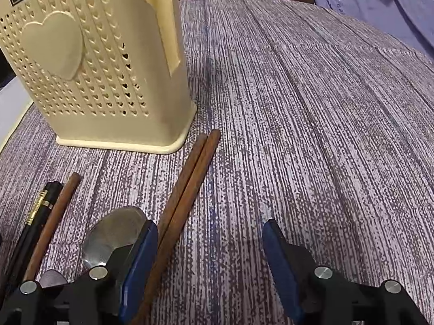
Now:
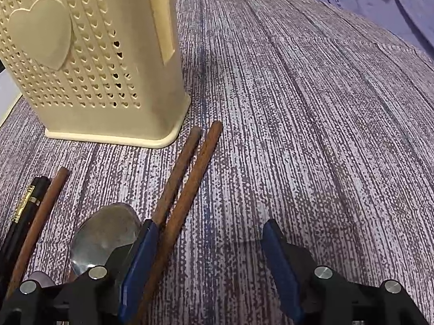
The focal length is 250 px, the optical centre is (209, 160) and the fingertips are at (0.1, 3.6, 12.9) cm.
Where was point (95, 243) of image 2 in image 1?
[106, 244]
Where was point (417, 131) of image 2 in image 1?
[417, 133]
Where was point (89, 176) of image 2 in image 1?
[100, 180]
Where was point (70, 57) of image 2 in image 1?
[81, 68]
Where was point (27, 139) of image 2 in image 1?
[39, 146]
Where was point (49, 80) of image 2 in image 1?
[61, 89]
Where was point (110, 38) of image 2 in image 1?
[120, 51]
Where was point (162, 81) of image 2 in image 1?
[169, 91]
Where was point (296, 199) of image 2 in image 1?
[297, 200]
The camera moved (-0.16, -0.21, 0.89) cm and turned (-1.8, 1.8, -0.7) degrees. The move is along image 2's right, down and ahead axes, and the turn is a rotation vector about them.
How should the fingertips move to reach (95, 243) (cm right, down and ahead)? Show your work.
Same point in image 1: (106, 244)
Lens distortion: too large to triangulate
Depth by eye ≈ 11.7 cm
Right of the camera ≈ -6.0 cm
Down from the camera ≈ 4.4 cm
From the fingertips = (right, down, depth) - fingertips = (-6.0, 4.4, 11.7) - (0.1, 3.6, 12.9) = (-6.1, 0.8, -1.2) cm
Between the fingers? no
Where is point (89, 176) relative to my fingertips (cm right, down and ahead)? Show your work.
Same point in image 1: (100, 180)
Lens distortion: too large to triangulate
Depth by eye ≈ 16.4 cm
Right of the camera ≈ -8.6 cm
Down from the camera ≈ 1.1 cm
From the fingertips = (right, down, depth) - fingertips = (-8.6, 1.1, 16.4) - (0.1, 3.6, 12.9) = (-8.7, -2.5, 3.5) cm
Between the fingers? no
